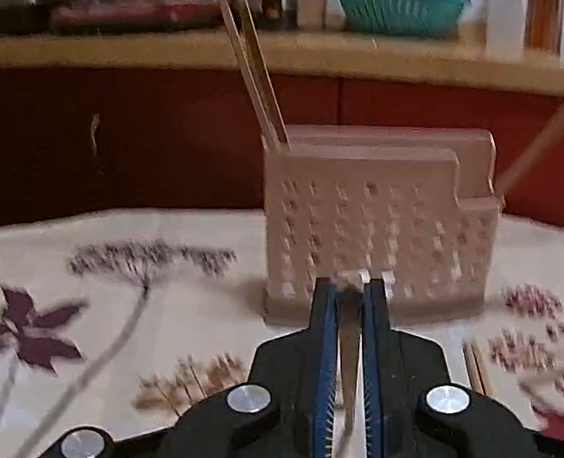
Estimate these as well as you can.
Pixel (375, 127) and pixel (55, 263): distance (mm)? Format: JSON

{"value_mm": 467}

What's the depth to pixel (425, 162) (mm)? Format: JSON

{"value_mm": 358}

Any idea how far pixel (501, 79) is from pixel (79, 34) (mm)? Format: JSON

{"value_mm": 736}

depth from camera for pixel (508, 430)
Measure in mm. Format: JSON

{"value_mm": 67}

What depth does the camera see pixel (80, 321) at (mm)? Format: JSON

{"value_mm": 410}

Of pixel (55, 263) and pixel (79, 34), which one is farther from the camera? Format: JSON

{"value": "pixel (79, 34)"}

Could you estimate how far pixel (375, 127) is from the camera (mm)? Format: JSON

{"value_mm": 736}

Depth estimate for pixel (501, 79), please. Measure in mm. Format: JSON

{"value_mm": 655}

